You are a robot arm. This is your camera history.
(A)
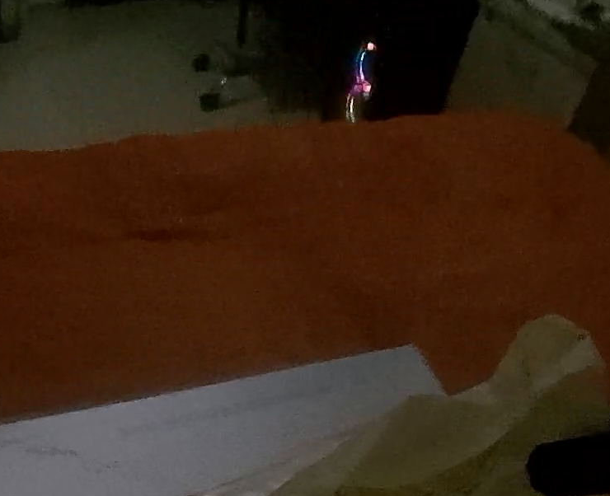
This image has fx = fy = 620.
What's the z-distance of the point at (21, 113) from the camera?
About 183.6 cm.
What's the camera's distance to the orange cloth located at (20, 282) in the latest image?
About 50.7 cm.
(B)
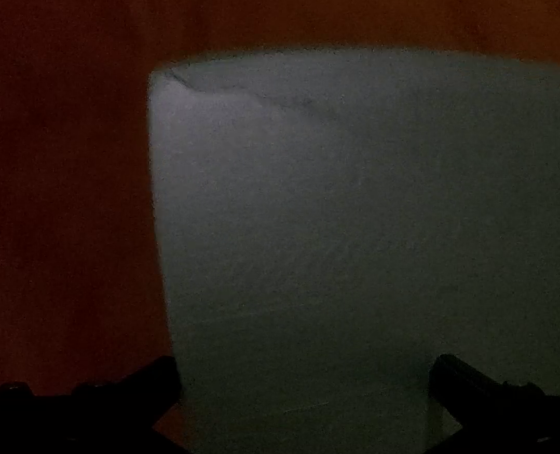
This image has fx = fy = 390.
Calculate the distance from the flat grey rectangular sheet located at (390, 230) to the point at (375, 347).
About 4.5 cm.
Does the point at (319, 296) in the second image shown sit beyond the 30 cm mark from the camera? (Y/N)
N.
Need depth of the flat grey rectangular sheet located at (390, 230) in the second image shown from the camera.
About 14.6 cm.
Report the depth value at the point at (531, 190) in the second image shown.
About 16.1 cm.
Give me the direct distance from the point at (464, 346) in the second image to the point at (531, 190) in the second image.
About 8.7 cm.
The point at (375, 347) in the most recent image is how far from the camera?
About 13.6 cm.
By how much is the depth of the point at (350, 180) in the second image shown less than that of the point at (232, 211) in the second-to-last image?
49.2 cm.
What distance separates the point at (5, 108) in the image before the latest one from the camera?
About 186.1 cm.
